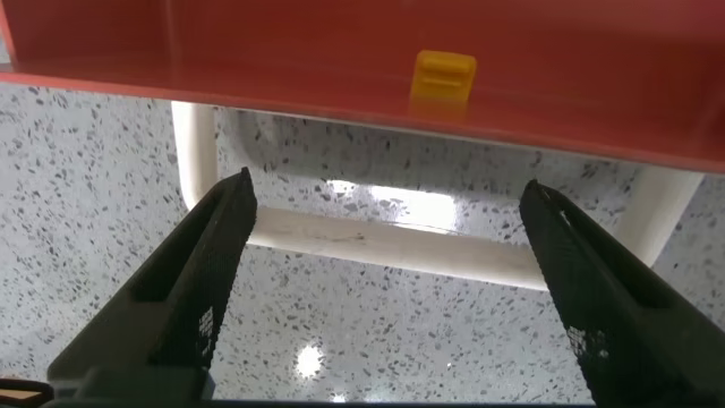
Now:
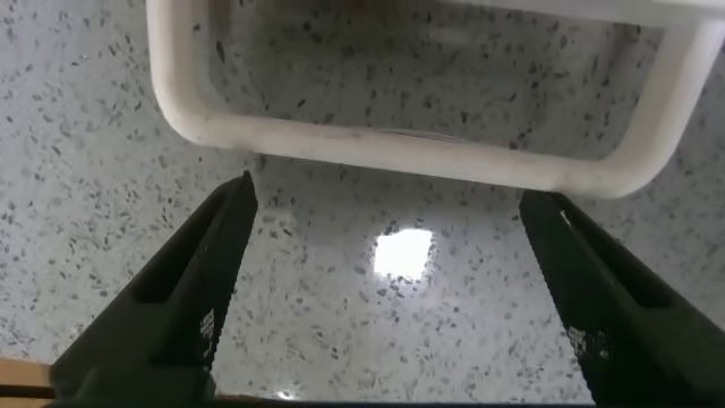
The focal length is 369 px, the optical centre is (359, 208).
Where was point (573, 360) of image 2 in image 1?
out of view
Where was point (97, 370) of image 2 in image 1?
on the gripper
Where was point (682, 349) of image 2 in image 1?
on the gripper
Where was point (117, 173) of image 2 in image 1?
hidden
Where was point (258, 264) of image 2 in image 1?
[284, 346]
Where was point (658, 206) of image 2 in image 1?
hidden
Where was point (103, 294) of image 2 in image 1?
hidden
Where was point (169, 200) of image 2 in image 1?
hidden
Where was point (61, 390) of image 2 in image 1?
on the gripper
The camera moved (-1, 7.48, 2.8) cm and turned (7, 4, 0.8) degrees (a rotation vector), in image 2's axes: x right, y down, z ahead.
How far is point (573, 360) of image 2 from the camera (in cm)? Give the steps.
In image 1: out of view, so can't triangulate
Depth ≈ 16.6 cm
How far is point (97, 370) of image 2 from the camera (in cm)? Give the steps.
In image 1: it moves with the camera, so can't triangulate
Depth ≈ 6.5 cm
